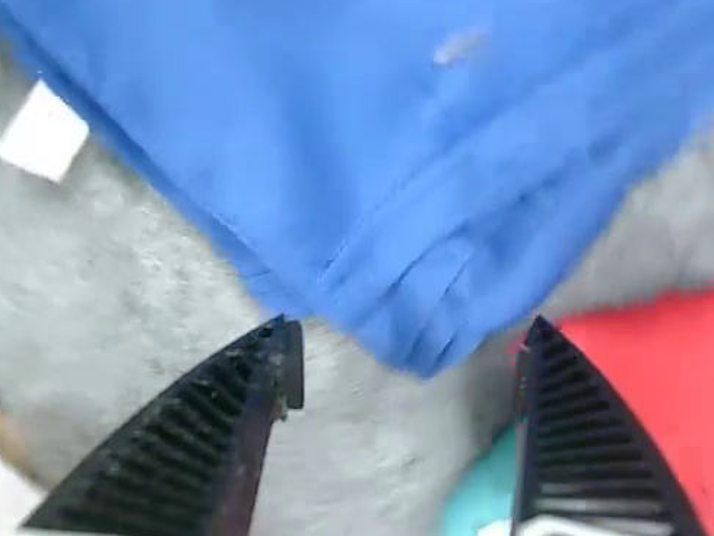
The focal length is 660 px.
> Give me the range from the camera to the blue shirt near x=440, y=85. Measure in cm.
Looks like 16.8 cm.
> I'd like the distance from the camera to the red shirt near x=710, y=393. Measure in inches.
Roughly 6.7 in.
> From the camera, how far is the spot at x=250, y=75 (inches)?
Maybe 6.5 in.
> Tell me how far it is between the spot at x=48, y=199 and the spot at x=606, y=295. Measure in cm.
The distance is about 16.0 cm.
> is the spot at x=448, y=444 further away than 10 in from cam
No
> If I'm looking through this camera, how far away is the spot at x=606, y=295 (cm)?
Roughly 19.6 cm from the viewpoint.
